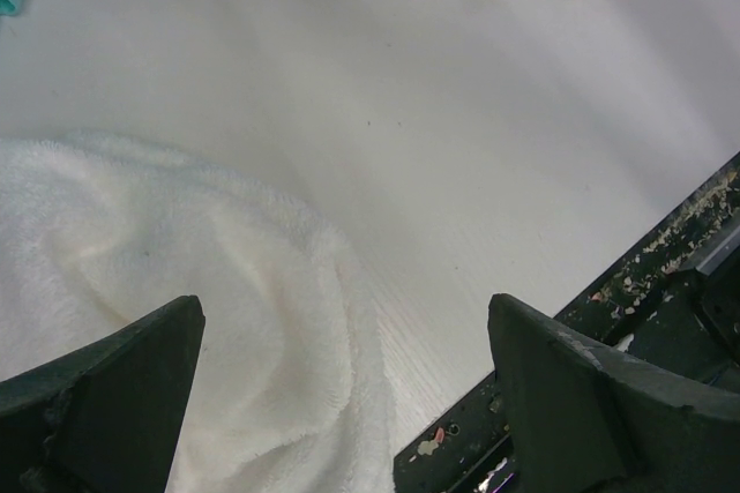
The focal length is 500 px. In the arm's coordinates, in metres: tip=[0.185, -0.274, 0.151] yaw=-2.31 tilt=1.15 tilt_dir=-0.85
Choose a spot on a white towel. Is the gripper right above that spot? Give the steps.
White towel: at (31, 239)
Going straight down, the gripper lands at: (306, 330)
Offset right in the picture ≈ -0.104 m
Offset up in the picture ≈ 0.028 m
Picture right, in the arm's axes = (cos(yaw), sin(yaw)) = (cos(-2.31), sin(-2.31)) = (-0.674, -0.739)
Picture up, in the arm's axes = (-sin(yaw), cos(yaw)) = (0.739, -0.674)
Move = offset right × picture right + offset up × picture up = -0.104 × (-0.674, -0.739) + 0.028 × (0.739, -0.674) = (0.091, 0.058) m
New position = tip + move = (0.185, -0.274) + (0.091, 0.058) = (0.276, -0.216) m
Length of the move = √(0.091² + 0.058²) = 0.108 m
Lined up (within 0.02 m)? 0.108 ≥ 0.02, so no
